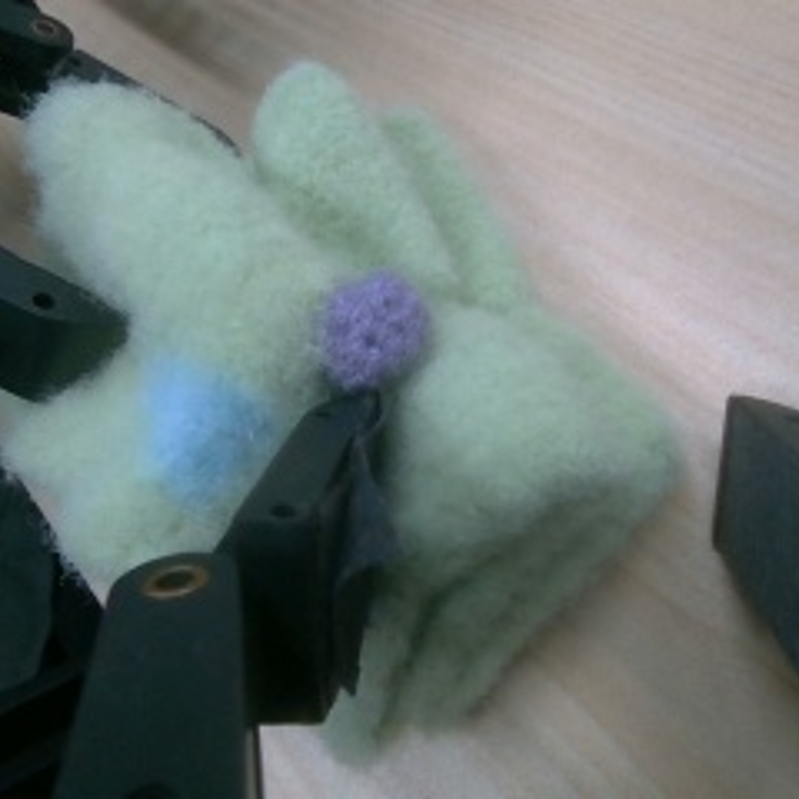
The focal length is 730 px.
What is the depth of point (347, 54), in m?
0.176
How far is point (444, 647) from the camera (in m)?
0.094
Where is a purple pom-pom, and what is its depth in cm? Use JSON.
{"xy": [374, 311], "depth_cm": 9.2}
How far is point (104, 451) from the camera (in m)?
0.098
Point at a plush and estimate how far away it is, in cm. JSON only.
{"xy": [301, 261], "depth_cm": 9.5}
